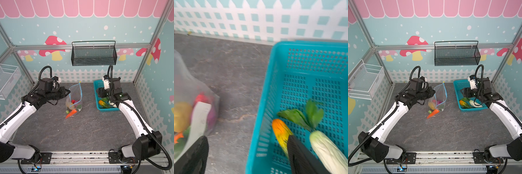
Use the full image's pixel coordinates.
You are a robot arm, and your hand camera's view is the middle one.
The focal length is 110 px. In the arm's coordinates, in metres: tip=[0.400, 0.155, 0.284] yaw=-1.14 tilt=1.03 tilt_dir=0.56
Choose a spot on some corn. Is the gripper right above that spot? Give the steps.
Corn: pixel (280, 131)
Where the gripper would land: (265, 149)
Gap right in the picture ≈ 0.045 m
Gap up in the picture ≈ 0.036 m
Picture right, in the arm's axes = (cos(yaw), sin(yaw)) = (cos(-1.14), sin(-1.14)) = (0.418, -0.909)
Picture up, in the arm's axes = (-sin(yaw), cos(yaw)) = (0.909, 0.418)
Move = gap right × picture right + gap up × picture up = 0.045 × (0.418, -0.909) + 0.036 × (0.909, 0.418) = (0.052, -0.026) m
Goal = tip + move = (0.400, 0.155) + (0.052, -0.026) = (0.452, 0.129) m
Distance to move = √(0.052² + (-0.026)²) = 0.058 m
Lined up (within 0.02 m)? 0.058 ≥ 0.02, so no
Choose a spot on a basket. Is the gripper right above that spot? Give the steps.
Basket: pixel (332, 61)
Where the gripper would land: (265, 149)
Gap right in the picture ≈ 0.222 m
Gap up in the picture ≈ 0.207 m
Picture right, in the arm's axes = (cos(yaw), sin(yaw)) = (cos(-1.14), sin(-1.14)) = (0.418, -0.909)
Picture up, in the arm's axes = (-sin(yaw), cos(yaw)) = (0.909, 0.418)
Move = gap right × picture right + gap up × picture up = 0.222 × (0.418, -0.909) + 0.207 × (0.909, 0.418) = (0.281, -0.115) m
Goal = tip + move = (0.400, 0.155) + (0.281, -0.115) = (0.681, 0.040) m
Distance to move = √(0.281² + (-0.115)²) = 0.304 m
Lined up (within 0.02 m)? 0.304 ≥ 0.02, so no
